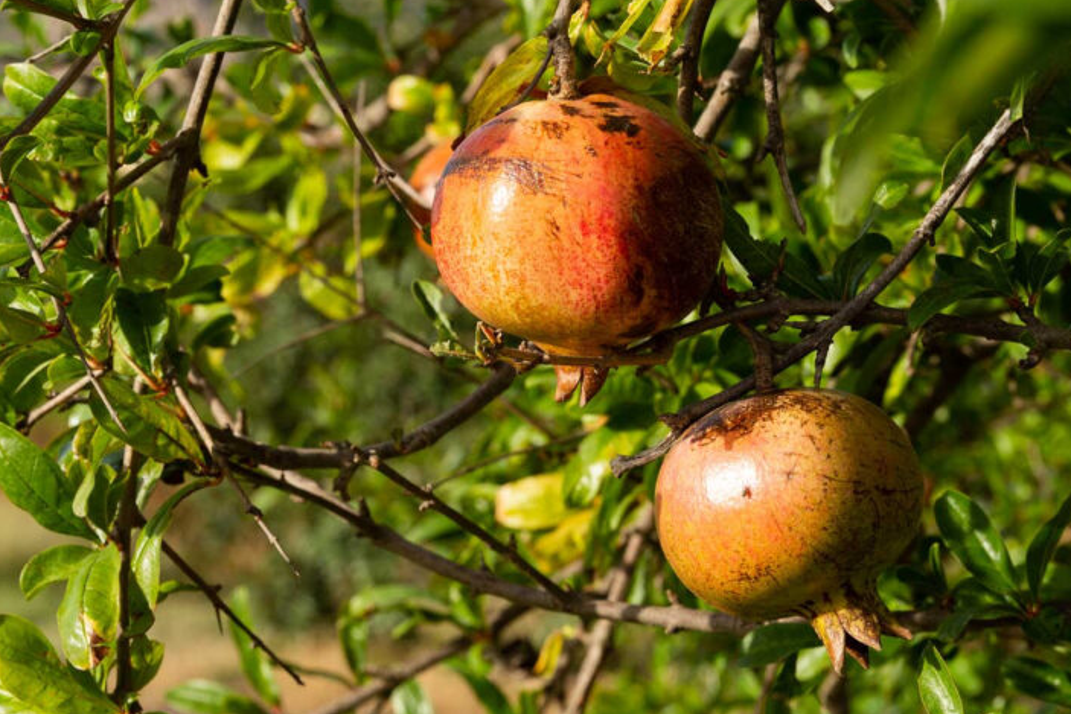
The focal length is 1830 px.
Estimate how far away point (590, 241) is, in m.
0.509
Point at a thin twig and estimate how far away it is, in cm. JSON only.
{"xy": [773, 95], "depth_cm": 57.2}
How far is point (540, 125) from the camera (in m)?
0.519
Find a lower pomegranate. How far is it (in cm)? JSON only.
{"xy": [792, 512], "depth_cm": 53.4}
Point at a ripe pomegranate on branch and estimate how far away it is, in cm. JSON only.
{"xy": [579, 227], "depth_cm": 50.9}
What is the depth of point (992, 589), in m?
0.704
